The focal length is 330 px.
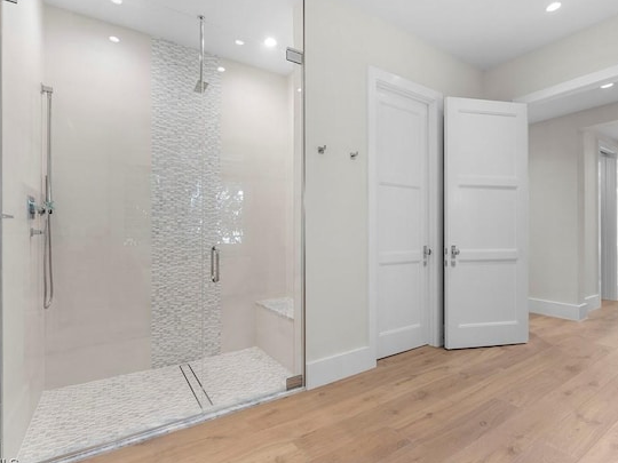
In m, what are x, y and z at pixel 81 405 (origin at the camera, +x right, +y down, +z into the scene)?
(-1.49, 1.14, 2.11)

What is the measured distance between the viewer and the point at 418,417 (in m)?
1.97

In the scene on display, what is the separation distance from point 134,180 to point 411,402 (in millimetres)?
2597

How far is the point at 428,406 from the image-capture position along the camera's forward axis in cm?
210

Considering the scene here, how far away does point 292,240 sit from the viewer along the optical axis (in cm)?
252

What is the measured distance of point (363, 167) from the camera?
2697 millimetres

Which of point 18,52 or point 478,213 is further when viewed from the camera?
point 478,213

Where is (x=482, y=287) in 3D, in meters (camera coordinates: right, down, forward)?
(1.69, 0.55, 3.20)

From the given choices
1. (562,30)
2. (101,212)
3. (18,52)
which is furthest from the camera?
(562,30)

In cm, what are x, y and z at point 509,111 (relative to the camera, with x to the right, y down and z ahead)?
(200, -119, 327)

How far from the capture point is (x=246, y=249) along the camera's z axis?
9.07 feet

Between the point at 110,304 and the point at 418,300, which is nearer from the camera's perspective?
the point at 110,304

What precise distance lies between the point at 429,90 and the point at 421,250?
5.09ft

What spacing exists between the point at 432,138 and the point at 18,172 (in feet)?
10.5

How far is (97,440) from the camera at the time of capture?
1741mm

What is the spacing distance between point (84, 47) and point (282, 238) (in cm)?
202

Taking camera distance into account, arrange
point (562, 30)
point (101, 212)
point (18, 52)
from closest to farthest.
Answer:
point (18, 52)
point (101, 212)
point (562, 30)

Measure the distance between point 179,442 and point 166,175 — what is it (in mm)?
1881

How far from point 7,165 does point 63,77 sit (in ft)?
3.43

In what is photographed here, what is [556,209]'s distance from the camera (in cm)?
443

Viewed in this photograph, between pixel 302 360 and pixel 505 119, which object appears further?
pixel 505 119

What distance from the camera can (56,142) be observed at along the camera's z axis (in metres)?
2.26

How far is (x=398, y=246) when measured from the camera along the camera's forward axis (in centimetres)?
302
